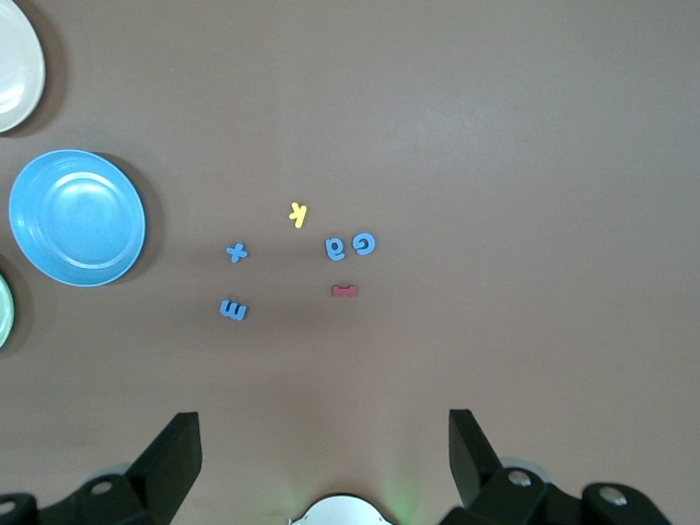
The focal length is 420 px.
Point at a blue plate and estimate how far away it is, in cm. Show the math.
Position in the image: (77, 208)
Edge pixels: (26, 167), (127, 268)
Apparent size = √((127 - 26)² + (268 - 167)²) = 143 px
True size ≈ 19.7 cm
Depth = focal length × true size / apparent size = 420 × 19.7 / 143 = 57.9 cm
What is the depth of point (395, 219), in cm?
61.6
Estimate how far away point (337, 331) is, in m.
0.654
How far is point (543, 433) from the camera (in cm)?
67.8
